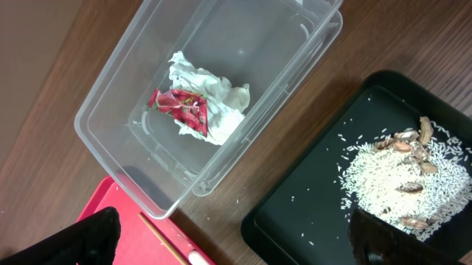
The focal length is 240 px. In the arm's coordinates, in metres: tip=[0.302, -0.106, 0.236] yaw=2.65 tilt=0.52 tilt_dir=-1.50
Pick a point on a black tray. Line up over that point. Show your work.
Black tray: at (282, 217)
Going straight down, the gripper lands at: (286, 158)
Error right in the image ≈ -0.004 m
Error up in the image ≈ -0.083 m
Image right, in the arm's axes = (cos(yaw), sin(yaw)) = (cos(2.65), sin(2.65)) = (-0.882, 0.472)
Image up, in the arm's axes = (-sin(yaw), cos(yaw)) = (-0.472, -0.882)
Move = error right × image right + error up × image up = -0.004 × (-0.882, 0.472) + (-0.083) × (-0.472, -0.882) = (0.043, 0.071) m
New position = tip + move = (0.302, -0.106) + (0.043, 0.071) = (0.345, -0.035) m
Length of the move = √(0.043² + 0.071²) = 0.083 m
Lined up already (within 0.02 m)? 0.083 ≥ 0.02, so no
